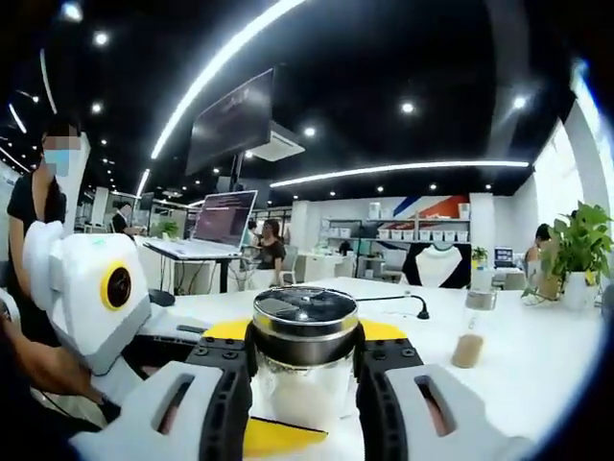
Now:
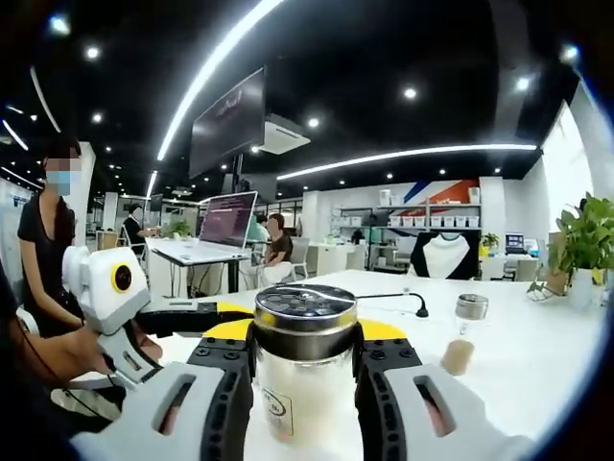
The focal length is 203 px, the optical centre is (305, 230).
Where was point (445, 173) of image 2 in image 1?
[436, 188]
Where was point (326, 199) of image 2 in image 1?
[315, 209]
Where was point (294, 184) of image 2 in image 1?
[284, 193]
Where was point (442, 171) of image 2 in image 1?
[433, 186]
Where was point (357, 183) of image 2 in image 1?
[347, 195]
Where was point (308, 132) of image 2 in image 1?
[303, 140]
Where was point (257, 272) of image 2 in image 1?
[245, 277]
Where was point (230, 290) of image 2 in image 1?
[222, 290]
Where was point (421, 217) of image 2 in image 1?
[410, 231]
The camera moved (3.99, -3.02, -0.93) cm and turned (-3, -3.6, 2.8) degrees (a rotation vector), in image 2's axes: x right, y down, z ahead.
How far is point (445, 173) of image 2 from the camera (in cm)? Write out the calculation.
Same point in image 1: (436, 188)
Lens distortion: too large to triangulate
Depth by eye ≈ 416.0 cm
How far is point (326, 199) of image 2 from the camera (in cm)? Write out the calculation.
Same point in image 1: (315, 209)
Lens distortion: small
Corrected for the turn = (315, 209) rotated by (3, 3.6, -2.8) degrees = (327, 197)
Parallax in y = 197 - 199 = -2 px, too small to triangulate
Depth by eye ≈ 610.6 cm
